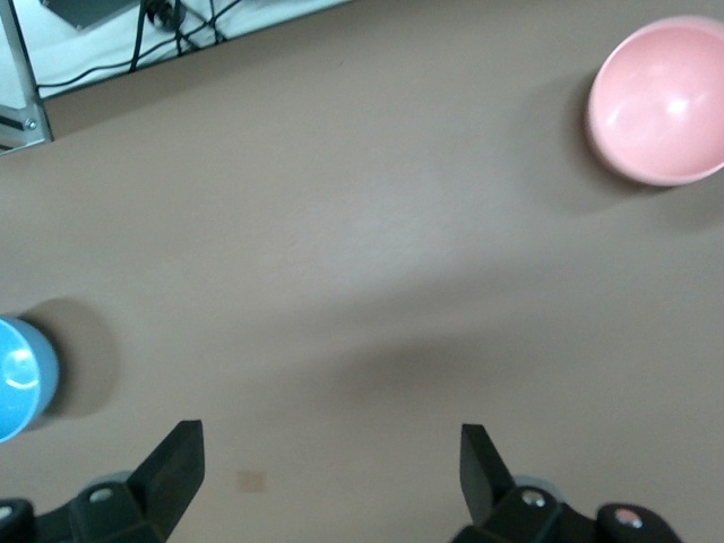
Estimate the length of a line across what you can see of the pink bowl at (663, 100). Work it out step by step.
Actual size ≈ 13.7 cm
Opposite edges: (654, 23), (654, 184)
Apparent size = 184 - 23 = 161 px
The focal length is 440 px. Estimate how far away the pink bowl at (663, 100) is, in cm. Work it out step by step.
Distance = focal length * actual size / apparent size = 440 * 13.7 / 161 = 37.4 cm
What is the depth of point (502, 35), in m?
0.426
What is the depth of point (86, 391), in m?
0.483
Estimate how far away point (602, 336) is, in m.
0.428
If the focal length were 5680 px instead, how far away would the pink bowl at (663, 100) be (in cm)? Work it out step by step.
Distance = focal length * actual size / apparent size = 5680 * 13.7 / 161 = 483.3 cm
